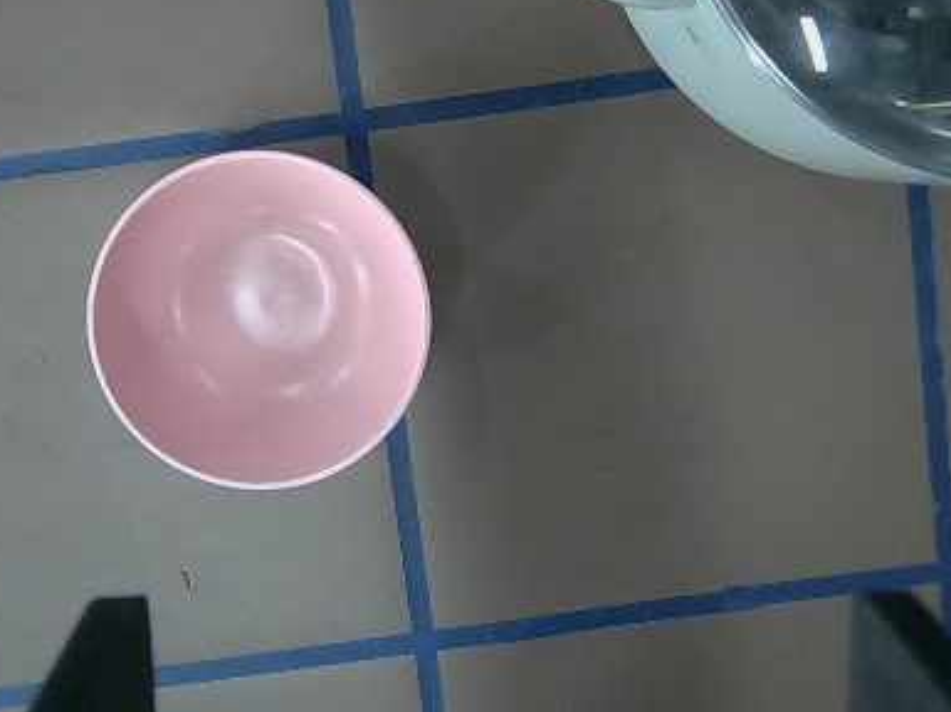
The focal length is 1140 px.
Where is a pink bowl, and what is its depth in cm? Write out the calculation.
Pixel: (258, 310)
Edge pixels: (87, 320), (428, 320)
Size in the image = 428 − 87 = 341 px
Real size ≈ 13.4 cm
Distance from the camera = focal length × real size ÷ size in the image = 1140 × 13.4 ÷ 341 = 44.8 cm
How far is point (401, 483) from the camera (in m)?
0.51
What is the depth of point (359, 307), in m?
0.49
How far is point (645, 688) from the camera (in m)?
0.52
